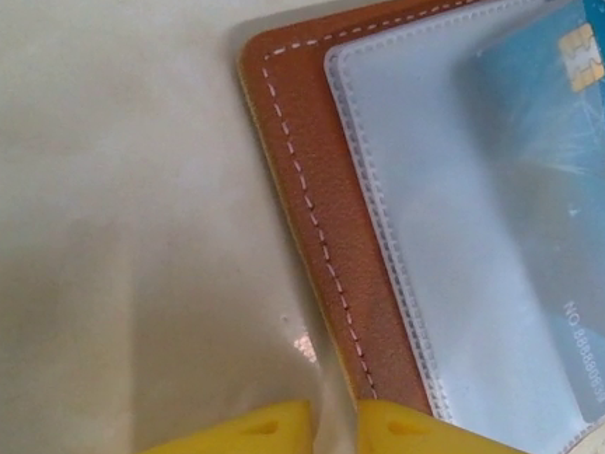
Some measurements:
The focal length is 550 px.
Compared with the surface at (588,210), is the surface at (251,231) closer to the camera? Yes
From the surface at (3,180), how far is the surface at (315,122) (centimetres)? 4 centimeters
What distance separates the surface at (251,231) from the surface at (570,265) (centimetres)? 7 centimeters
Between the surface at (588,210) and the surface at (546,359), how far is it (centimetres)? 3 centimeters
